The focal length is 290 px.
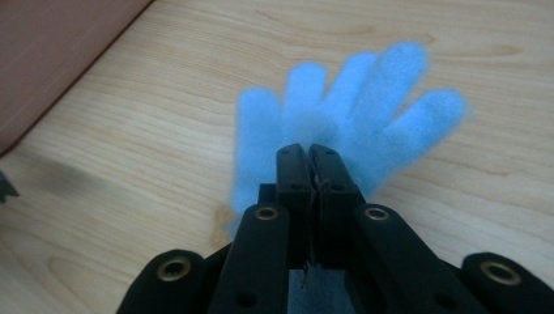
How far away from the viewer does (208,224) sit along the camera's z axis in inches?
5.92

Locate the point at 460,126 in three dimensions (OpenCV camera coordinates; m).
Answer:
(0.103, -0.017, 0.158)

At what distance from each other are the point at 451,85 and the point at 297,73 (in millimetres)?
97

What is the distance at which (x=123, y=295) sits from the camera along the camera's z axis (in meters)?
0.138

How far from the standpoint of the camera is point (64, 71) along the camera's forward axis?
21.3cm

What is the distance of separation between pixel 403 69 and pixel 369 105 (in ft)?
0.124

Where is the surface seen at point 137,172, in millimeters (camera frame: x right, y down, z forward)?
(-85, 9, 174)

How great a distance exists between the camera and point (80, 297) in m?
0.141

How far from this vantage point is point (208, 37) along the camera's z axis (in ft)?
0.760

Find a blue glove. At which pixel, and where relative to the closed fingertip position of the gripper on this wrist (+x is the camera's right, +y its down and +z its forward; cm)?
(353,124), offset (3.5, -2.5, 5.1)

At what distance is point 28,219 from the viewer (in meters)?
0.168

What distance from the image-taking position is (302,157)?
0.334ft

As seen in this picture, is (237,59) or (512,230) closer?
(512,230)

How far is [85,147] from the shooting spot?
0.190 meters

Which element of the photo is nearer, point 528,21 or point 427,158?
point 427,158

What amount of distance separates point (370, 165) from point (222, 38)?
15.9cm

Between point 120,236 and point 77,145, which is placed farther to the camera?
point 77,145

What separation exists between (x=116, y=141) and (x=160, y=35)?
0.108m
